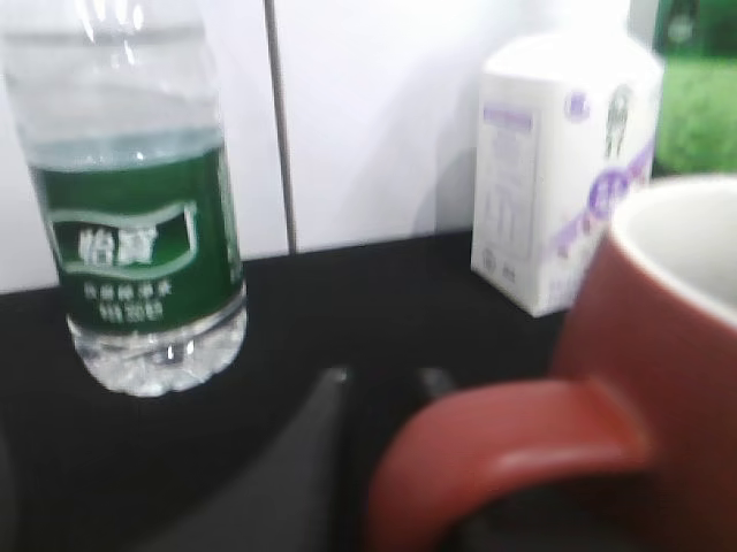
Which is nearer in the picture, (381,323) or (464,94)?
(381,323)

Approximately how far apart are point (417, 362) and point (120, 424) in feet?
0.321

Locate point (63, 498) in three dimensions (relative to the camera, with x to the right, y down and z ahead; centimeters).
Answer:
(-8.0, 6.4, 15.1)

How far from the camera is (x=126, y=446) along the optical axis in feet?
0.548

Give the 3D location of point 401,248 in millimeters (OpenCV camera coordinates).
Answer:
(17, -4, 289)

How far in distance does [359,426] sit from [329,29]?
6.71 inches

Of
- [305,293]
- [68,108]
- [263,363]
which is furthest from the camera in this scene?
[305,293]

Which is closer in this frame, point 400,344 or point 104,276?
point 104,276

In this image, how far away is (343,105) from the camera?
0.265m

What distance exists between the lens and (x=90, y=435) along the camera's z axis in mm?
172

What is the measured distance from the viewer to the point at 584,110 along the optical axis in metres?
0.202

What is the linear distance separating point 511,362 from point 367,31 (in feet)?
0.515

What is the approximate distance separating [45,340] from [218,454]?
0.103 metres

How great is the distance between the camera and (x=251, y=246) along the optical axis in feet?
0.922

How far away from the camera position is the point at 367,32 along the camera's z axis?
0.255 meters

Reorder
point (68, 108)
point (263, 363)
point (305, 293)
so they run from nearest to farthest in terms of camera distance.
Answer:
point (68, 108) < point (263, 363) < point (305, 293)

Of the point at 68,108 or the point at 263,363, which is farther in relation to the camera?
the point at 263,363

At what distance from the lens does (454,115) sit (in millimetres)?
283

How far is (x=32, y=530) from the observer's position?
5.58 inches

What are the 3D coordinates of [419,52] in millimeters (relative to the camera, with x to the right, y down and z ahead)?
(24, -96, 265)

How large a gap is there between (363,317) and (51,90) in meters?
0.132

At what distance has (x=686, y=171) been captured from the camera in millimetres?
232

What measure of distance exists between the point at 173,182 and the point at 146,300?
3.8 centimetres
